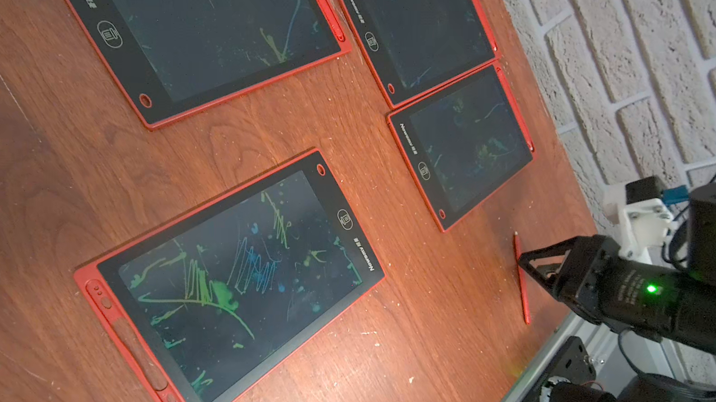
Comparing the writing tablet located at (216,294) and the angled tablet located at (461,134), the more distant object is the angled tablet.
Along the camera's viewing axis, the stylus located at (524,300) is forty centimetres out.
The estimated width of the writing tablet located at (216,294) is fourteen centimetres.
